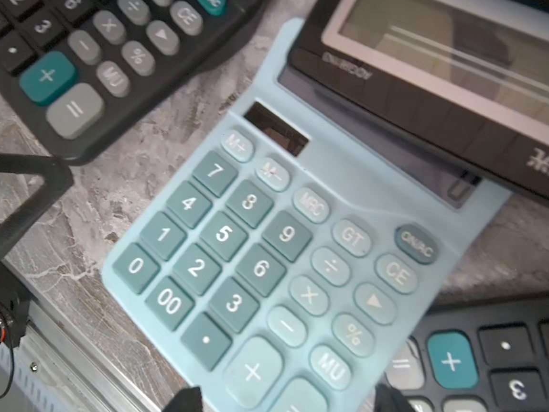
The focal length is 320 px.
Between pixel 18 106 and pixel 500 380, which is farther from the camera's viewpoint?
pixel 18 106

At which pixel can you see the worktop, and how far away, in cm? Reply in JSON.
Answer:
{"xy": [129, 177], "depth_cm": 23.5}

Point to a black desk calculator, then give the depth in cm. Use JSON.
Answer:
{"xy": [520, 87], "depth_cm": 10.0}

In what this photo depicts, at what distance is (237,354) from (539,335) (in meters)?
0.121

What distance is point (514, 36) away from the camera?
4.01 inches

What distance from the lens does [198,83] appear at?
198 millimetres

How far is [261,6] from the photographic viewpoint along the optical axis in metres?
0.160

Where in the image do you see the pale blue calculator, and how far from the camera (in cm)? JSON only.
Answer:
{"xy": [272, 262], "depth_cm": 12.5}

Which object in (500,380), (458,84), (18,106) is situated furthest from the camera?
(18,106)

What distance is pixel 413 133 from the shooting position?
112 mm

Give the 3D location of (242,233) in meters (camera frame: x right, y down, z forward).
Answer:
(-0.013, 0.011, 0.131)

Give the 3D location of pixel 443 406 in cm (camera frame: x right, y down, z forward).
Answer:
(7.6, 8.4, 13.7)

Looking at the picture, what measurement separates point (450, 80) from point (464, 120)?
14 mm

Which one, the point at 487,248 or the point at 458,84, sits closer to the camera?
the point at 458,84

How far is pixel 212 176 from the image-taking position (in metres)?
0.139

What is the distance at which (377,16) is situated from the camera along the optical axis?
11.8 cm

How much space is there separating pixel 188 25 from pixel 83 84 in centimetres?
5.2

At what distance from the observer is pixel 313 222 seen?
5.02 inches

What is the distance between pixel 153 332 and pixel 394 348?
8.9 centimetres

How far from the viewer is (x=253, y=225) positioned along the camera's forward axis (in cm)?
13.1
